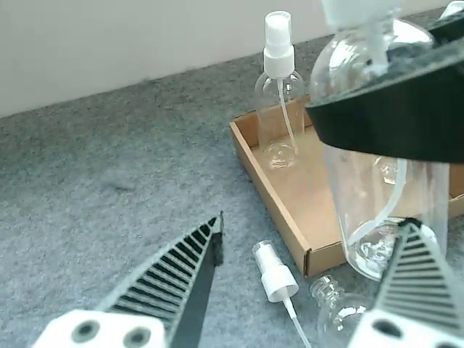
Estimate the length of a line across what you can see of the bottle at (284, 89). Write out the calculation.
Actual size ≈ 3.8 cm
Endpoints: (255, 89), (304, 89)
Size in pixels = 304 − 255 = 49 px
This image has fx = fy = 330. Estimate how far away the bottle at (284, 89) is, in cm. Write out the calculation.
Depth = focal length × actual size / size in pixels = 330 × 3.8 / 49 = 25.6 cm
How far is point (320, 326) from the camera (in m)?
0.22
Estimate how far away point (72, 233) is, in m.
0.30
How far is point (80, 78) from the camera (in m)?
0.43
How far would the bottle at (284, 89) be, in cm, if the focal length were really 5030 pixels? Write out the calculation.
Depth = focal length × actual size / size in pixels = 5030 × 3.8 / 49 = 390.1 cm
